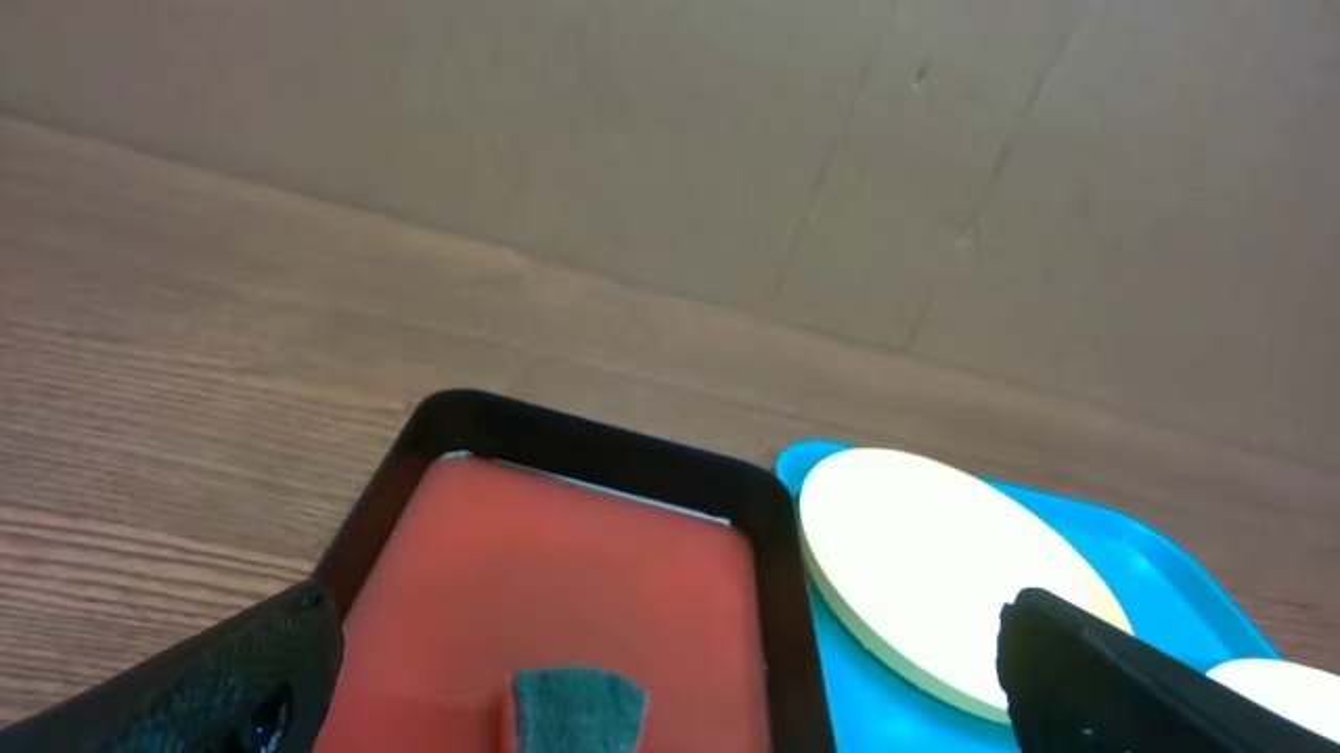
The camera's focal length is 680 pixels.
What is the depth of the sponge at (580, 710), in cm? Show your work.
True size ≈ 4.2 cm
Endpoints: (516, 710), (643, 710)
Apparent size = 643 − 516 = 127 px
Depth = focal length × true size ÷ apparent size = 680 × 4.2 ÷ 127 = 22.5 cm
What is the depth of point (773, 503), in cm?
34.0
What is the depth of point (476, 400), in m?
0.323
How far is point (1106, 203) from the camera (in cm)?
58.6
